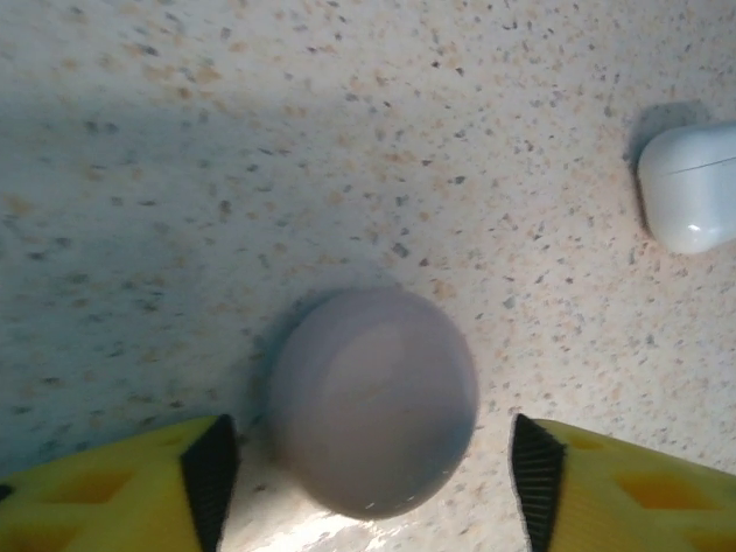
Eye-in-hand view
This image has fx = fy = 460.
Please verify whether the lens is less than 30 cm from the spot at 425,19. yes
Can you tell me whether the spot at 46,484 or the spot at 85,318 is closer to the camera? the spot at 46,484
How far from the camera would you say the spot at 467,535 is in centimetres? 12.5 cm
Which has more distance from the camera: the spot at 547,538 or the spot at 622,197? the spot at 622,197
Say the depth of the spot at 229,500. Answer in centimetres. 8.7 cm
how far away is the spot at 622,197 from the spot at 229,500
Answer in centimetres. 15.6 cm
